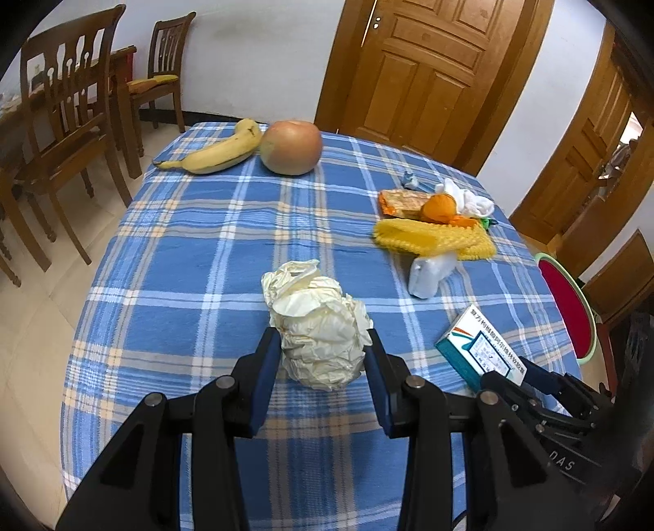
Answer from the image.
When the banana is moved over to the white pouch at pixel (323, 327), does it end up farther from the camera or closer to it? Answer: closer
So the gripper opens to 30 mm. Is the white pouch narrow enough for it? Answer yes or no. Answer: no
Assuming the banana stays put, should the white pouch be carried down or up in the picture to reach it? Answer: up
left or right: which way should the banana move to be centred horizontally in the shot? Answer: right
